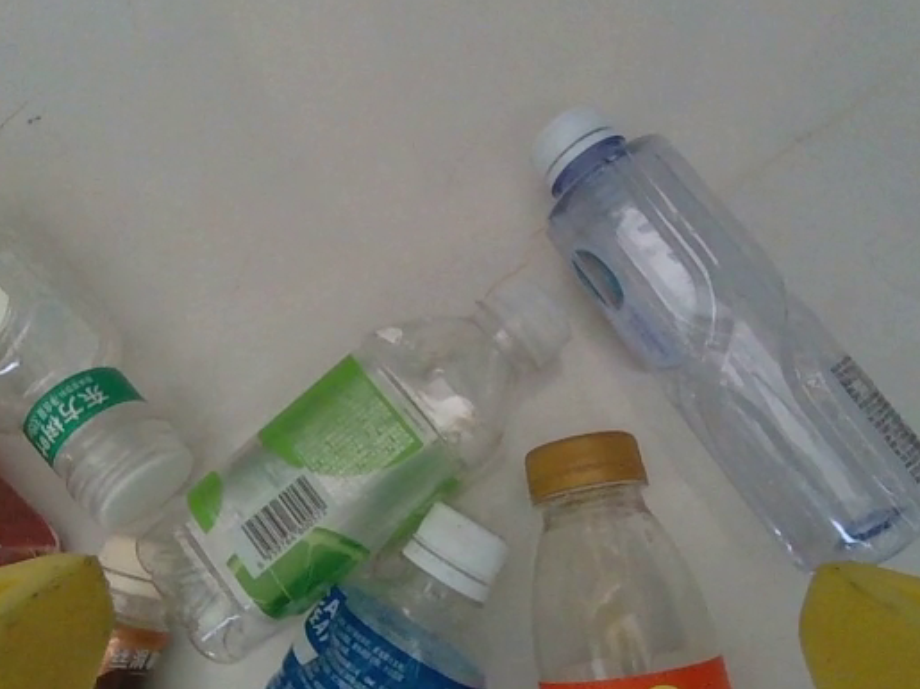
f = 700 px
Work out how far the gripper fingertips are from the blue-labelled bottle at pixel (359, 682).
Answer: 0.123 meters
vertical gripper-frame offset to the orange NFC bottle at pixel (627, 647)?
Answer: 0.098 meters down
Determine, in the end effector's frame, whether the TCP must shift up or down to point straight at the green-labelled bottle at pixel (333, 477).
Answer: down
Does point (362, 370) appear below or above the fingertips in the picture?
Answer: above
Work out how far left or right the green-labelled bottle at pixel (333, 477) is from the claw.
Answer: 0.037 meters left
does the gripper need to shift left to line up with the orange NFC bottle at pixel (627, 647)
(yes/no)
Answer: no
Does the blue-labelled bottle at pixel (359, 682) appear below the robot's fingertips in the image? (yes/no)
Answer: yes
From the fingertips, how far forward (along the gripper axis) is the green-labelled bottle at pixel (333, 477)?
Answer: 0.108 meters
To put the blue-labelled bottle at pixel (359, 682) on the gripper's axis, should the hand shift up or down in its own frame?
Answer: down
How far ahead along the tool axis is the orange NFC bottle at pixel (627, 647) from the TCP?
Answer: 0.074 meters
